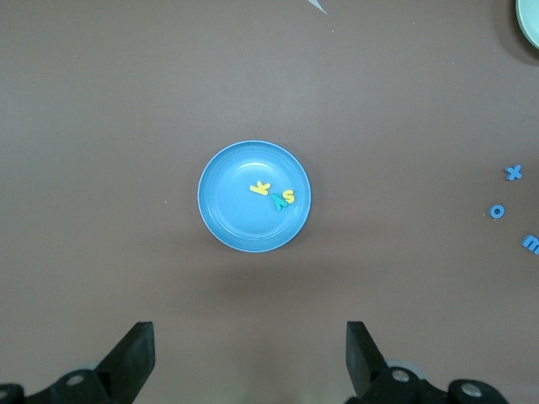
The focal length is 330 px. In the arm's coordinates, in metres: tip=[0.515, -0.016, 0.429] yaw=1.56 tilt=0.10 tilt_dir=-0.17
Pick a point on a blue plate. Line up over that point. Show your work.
Blue plate: at (253, 185)
Going straight down, the gripper lands at: (270, 195)
Offset right in the image ≈ -0.028 m
Offset up in the image ≈ 0.019 m
Image right, in the arm's axes = (cos(yaw), sin(yaw)) = (cos(1.56), sin(1.56)) = (0.011, 1.000)
Image up, in the arm's axes = (-sin(yaw), cos(yaw)) = (-1.000, 0.011)
Move = offset right × image right + offset up × image up = -0.028 × (0.011, 1.000) + 0.019 × (-1.000, 0.011) = (-0.019, -0.028) m
Target = tip + move = (0.515, -0.016) + (-0.019, -0.028) = (0.496, -0.044) m
Distance to move = √((-0.019)² + (-0.028)²) = 0.034 m
Lined up before moving (within 0.02 m)? 0.034 ≥ 0.02, so no
